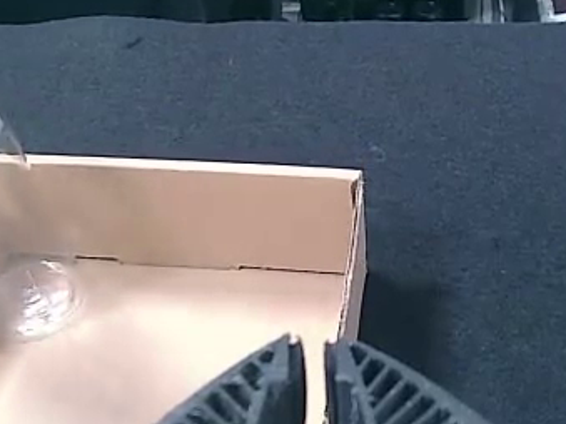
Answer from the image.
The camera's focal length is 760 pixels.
**Can you see whether point (262, 77) or point (469, 152) is farther from the camera?
(A) point (469, 152)
(B) point (262, 77)**
B

**Out of point (454, 126) and point (69, 366), which is closer in?
(A) point (69, 366)
(B) point (454, 126)**
A

**Give me the range from the camera to point (34, 374).
(A) 13.2 cm
(B) 6.4 cm
(C) 27.2 cm**
C

